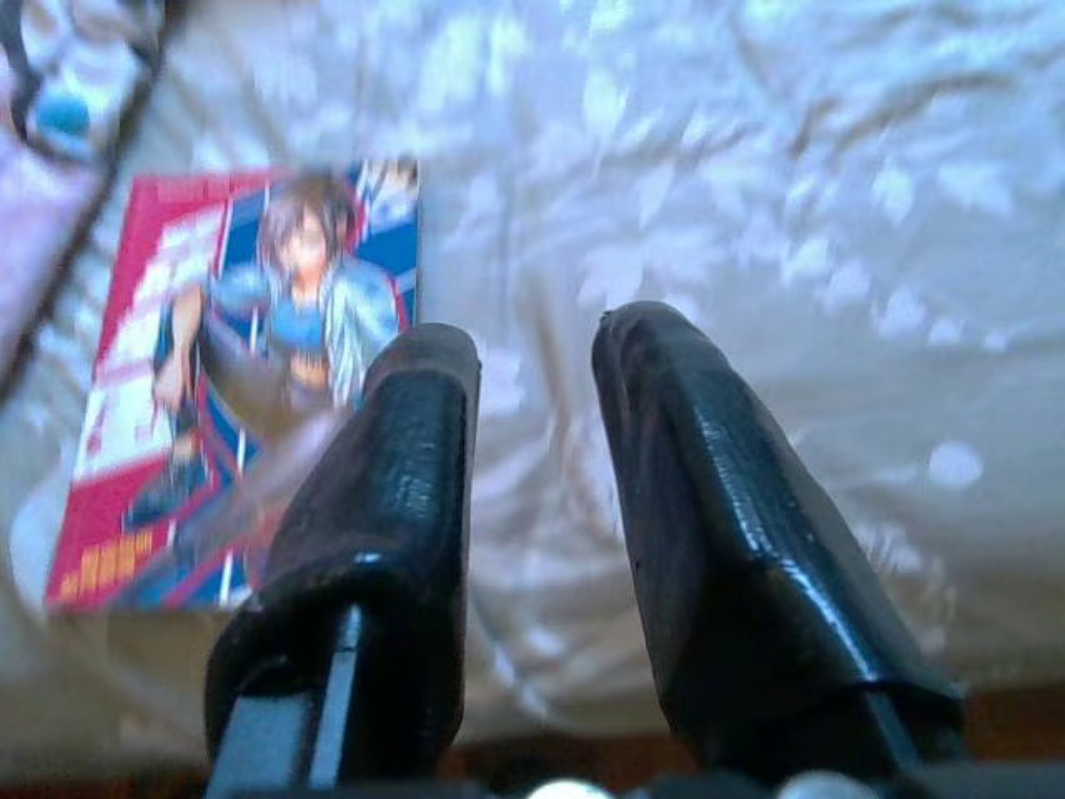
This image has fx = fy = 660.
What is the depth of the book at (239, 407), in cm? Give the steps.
Physical size ≈ 20.9 cm
Edge pixels: (198, 606), (290, 171)
Size in the image = √((290 − 198)² + (606 − 171)²) = 445 px
Distance = focal length × physical size ÷ size in the image = 660 × 20.9 ÷ 445 = 31.0 cm
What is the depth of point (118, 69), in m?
0.34
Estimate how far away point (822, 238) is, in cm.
32.7
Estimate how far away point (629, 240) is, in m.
0.33
